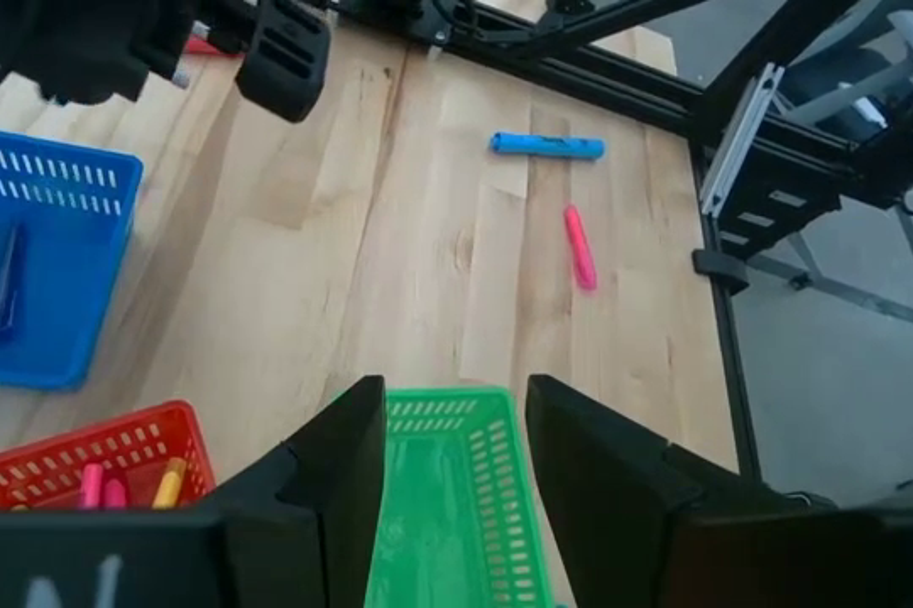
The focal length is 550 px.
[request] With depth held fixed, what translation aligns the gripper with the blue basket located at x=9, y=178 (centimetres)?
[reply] 27.0 cm left, 1.5 cm up.
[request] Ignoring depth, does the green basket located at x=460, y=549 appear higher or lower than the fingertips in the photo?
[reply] Lower.
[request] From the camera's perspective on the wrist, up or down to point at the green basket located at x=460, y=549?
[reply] Down.
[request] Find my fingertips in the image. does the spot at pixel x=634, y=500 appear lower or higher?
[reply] Lower.
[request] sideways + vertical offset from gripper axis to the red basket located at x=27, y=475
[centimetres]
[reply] 20.3 cm left, 11.6 cm down.
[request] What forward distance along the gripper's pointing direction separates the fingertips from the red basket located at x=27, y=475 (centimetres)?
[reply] About 13.0 cm.
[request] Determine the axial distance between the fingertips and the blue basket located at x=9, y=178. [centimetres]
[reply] About 26.0 cm.
